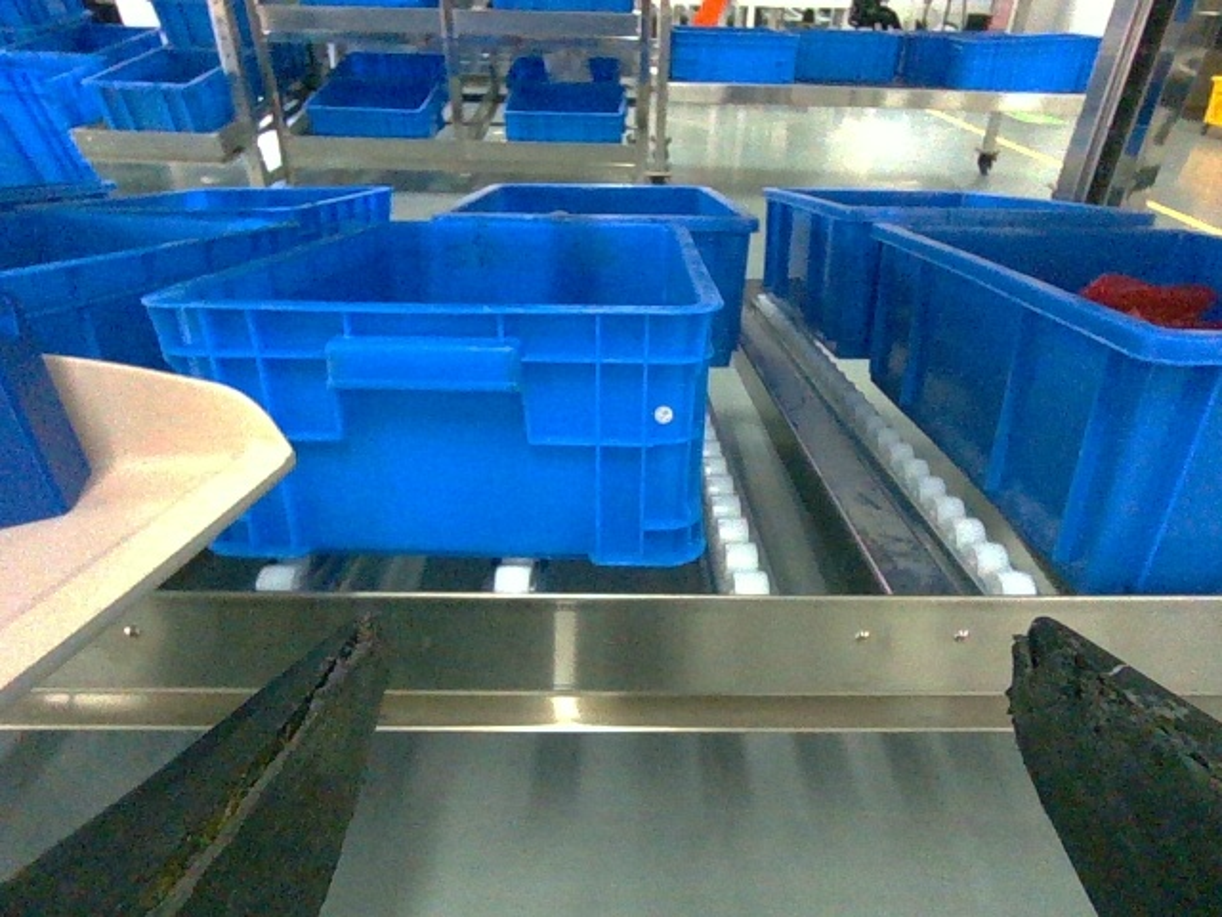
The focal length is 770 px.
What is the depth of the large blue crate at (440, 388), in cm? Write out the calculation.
Actual span: about 26.9 cm
Opposite edges: (226, 383), (705, 395)
Span in pixels = sqrt((705 - 226)^2 + (395 - 383)^2) = 479 px
Distance from the camera = focal length * actual span / span in pixels = 770 * 26.9 / 479 = 43.2 cm
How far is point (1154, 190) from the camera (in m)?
1.022
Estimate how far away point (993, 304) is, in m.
0.562
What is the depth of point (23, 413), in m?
0.271
